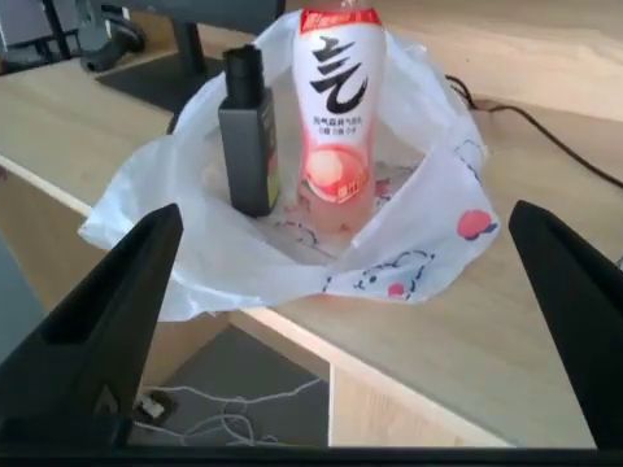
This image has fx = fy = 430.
Along the camera's viewing axis, the surface at <312, 430> is 1.124 m out.
Along the camera's viewing axis, the surface at <85, 308> is 0.083 m out.
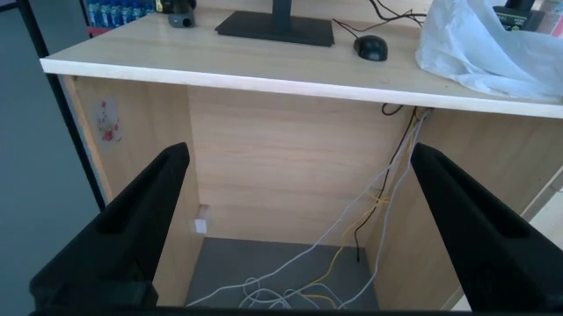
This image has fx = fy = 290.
Along the camera's viewing axis, the surface at <429, 163> is 0.117 m out.
Along the camera's viewing axis, the surface at <340, 291> is 1.089 m out.
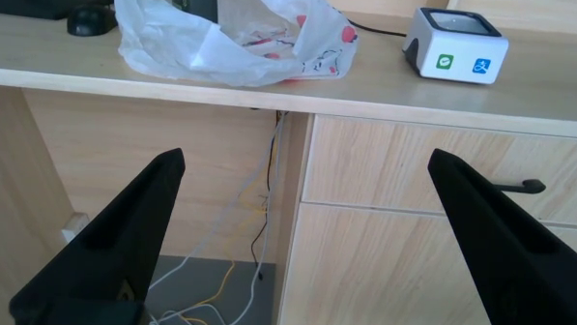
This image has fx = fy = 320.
Along the camera's viewing axis, the surface at <456, 164> is 0.118 m out.
Along the camera's viewing axis, the surface at <19, 250> is 0.864 m out.
